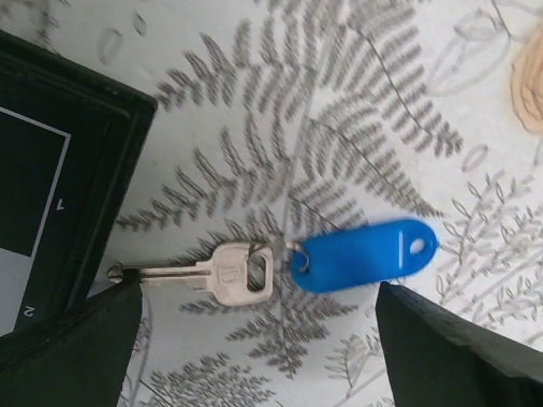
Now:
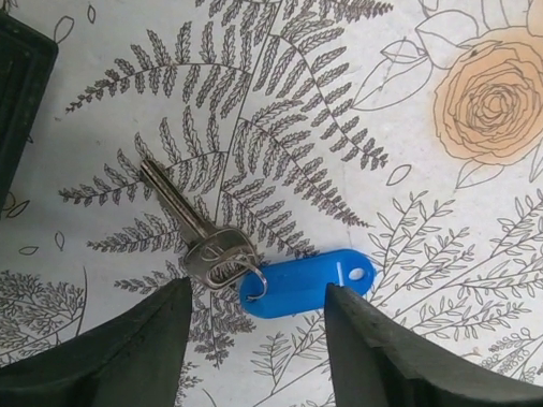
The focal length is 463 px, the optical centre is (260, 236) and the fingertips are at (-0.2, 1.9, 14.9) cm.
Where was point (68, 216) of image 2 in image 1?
[126, 245]
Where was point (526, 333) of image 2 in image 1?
out of view
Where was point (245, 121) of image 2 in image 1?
[312, 122]
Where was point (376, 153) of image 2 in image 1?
[450, 138]
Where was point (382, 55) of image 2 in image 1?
[456, 33]
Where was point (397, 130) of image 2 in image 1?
[472, 111]
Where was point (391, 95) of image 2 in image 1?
[465, 74]
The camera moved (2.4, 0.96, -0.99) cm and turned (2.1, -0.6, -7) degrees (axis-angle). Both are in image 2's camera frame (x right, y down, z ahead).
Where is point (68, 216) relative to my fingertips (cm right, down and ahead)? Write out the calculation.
Same point in image 1: (126, 245)
Lens distortion: small
With the camera's turn undone = (126, 245) rotated by (-2.1, 0.6, 7) degrees = (130, 246)
Shift in x = 130 − 68 = 62 px
Pixels from centre = 130 − 260 = -130 px
Depth = (focal length × move right − pixels from centre × move ahead) ÷ shift = (463 × 2.4 − (-130) × (-0.99)) ÷ 62 = (1111.2 − 128.7) ÷ 62 = 982.5 ÷ 62 = 15.8 cm
Right of the camera = (x − centre x) × depth ÷ focal length = (68 − 260) × 15.8 ÷ 463 = -6.6 cm
Down from the camera = (y − centre y) × depth ÷ focal length = (216 − 236) × 15.8 ÷ 463 = -0.7 cm
From the fingertips = (right, down, depth) − fingertips = (-6.6, -0.7, 15.8) − (-0.2, 1.9, 14.9) = (-6.4, -2.6, 0.9) cm
Between the fingers? no
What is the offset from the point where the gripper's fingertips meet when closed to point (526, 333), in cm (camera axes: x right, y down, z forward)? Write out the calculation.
Same point in image 1: out of view, so can't triangulate
Estimated depth ≈ 18.4 cm
Right of the camera = (x − centre x) × depth ÷ focal length = (526 − 260) × 18.4 ÷ 463 = 10.6 cm
Down from the camera = (y − centre y) × depth ÷ focal length = (333 − 236) × 18.4 ÷ 463 = 3.9 cm
From the fingertips = (right, down, depth) − fingertips = (10.6, 3.9, 18.4) − (-0.2, 1.9, 14.9) = (10.8, 2.0, 3.5) cm
Between the fingers? no
